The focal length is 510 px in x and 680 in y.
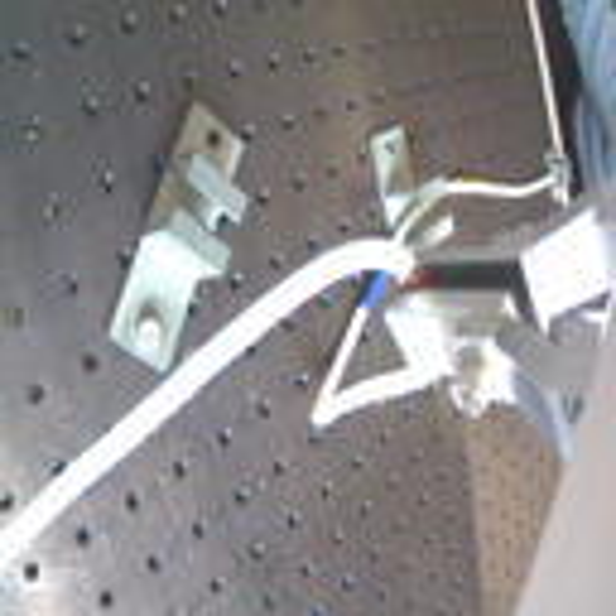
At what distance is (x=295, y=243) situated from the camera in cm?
26.0

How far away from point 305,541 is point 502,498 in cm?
21.4

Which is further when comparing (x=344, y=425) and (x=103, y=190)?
(x=344, y=425)

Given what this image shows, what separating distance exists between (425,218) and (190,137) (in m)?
0.17

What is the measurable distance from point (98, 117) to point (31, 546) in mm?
135

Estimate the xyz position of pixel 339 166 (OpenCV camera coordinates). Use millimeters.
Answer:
(20, -59, 280)

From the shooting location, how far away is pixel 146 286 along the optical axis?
207 mm

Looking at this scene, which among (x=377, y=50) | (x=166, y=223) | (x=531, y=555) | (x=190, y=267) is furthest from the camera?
(x=531, y=555)

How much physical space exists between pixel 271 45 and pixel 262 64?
0.01 metres

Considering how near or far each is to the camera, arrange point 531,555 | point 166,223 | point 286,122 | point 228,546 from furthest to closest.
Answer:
point 531,555 → point 286,122 → point 228,546 → point 166,223

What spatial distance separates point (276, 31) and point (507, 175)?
0.787 feet

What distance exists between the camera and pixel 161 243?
20.4cm

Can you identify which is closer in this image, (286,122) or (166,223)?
(166,223)

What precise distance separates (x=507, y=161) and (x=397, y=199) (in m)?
0.16

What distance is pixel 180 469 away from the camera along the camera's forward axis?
222 mm

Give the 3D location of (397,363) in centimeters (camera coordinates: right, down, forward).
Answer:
(5.8, 2.6, 30.9)

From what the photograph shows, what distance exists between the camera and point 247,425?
24.1 centimetres

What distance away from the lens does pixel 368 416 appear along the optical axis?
292 millimetres

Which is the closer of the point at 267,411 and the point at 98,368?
the point at 98,368

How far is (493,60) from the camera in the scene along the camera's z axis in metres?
0.39

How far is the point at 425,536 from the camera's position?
0.33 meters

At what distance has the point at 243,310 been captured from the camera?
24.0 cm

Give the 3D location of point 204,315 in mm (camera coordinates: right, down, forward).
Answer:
(-45, 3, 228)
